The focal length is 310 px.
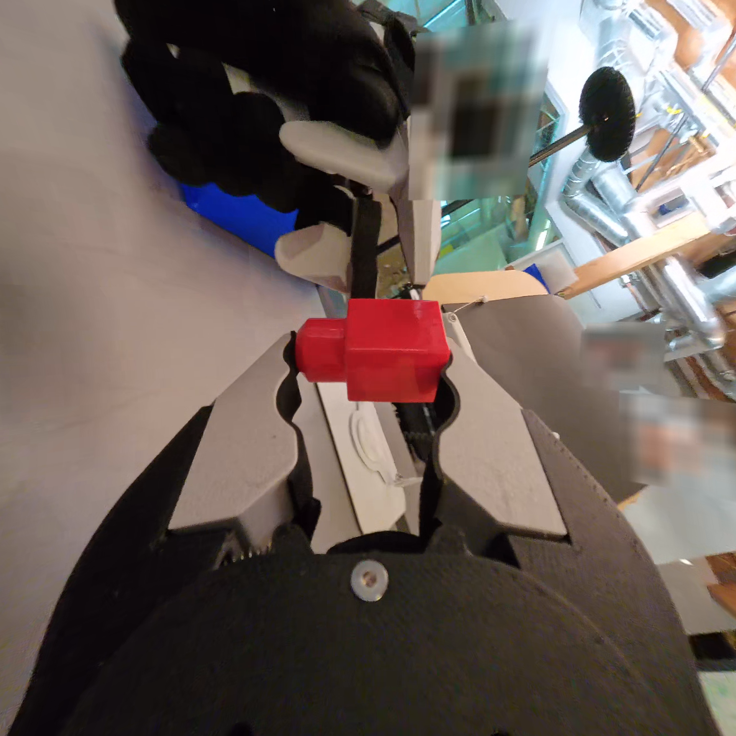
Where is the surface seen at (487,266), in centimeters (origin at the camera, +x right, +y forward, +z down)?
(193.4, 498.6, -163.1)

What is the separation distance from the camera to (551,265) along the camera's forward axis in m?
1.546

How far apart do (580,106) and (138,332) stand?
7.454 feet

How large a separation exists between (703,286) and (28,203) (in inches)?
141.09

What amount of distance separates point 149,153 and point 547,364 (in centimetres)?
49.5

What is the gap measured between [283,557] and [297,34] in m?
0.165

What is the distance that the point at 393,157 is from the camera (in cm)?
11.7

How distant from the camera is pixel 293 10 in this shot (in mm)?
110

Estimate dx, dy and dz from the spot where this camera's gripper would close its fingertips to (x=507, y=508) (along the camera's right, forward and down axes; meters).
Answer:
(0.029, -0.088, 0.044)

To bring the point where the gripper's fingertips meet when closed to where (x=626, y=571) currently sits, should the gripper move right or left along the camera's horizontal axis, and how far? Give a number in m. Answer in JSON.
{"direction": "right", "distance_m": 0.045}

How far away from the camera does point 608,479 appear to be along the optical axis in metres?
0.370

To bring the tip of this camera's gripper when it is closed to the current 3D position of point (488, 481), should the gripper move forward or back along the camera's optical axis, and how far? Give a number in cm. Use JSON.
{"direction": "back", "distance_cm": 8.3}

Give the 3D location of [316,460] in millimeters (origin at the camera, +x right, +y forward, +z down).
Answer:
(-53, 317, 95)

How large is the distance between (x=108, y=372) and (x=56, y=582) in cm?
9.8

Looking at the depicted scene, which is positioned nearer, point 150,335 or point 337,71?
point 337,71

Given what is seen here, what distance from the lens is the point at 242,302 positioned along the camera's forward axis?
0.314 meters

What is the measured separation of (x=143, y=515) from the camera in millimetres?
62

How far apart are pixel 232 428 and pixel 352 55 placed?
0.139 m

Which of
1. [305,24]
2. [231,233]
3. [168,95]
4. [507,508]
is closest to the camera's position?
[507,508]

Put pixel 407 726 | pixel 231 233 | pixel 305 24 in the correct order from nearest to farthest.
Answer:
1. pixel 407 726
2. pixel 305 24
3. pixel 231 233

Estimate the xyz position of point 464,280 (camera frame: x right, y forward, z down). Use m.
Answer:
(0.132, 0.424, -0.121)

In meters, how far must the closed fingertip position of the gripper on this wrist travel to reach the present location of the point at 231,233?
0.283

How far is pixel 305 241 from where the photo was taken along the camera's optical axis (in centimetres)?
17.9

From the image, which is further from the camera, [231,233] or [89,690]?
[231,233]

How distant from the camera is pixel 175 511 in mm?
63

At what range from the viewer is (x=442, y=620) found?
0.045 meters

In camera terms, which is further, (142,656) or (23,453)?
(23,453)
